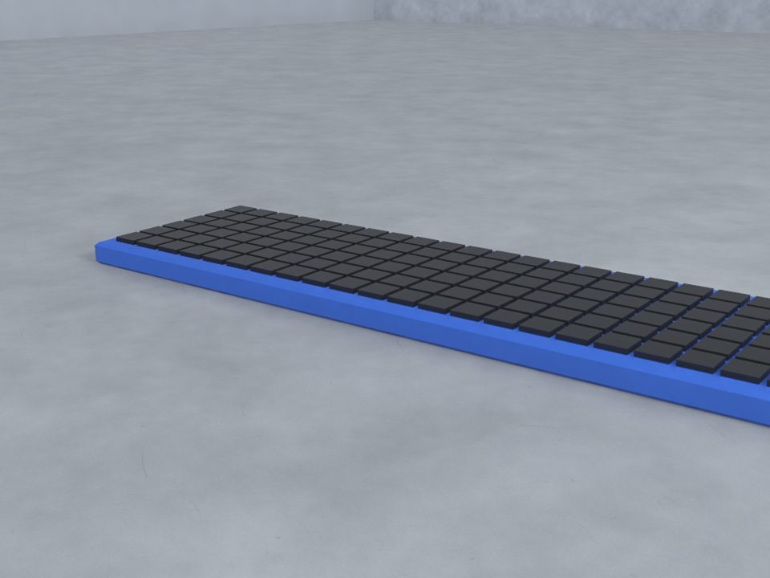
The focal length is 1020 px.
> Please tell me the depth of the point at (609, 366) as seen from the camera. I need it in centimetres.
44.4 cm.
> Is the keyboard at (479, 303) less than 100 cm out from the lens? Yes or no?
Yes.
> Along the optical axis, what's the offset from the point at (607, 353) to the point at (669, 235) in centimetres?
25.9 cm.
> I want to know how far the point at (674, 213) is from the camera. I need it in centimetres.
77.3 cm.
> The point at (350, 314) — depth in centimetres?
52.6 cm.
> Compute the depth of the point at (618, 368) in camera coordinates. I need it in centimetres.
44.2 cm.
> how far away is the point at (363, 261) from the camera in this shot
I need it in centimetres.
58.4 cm.
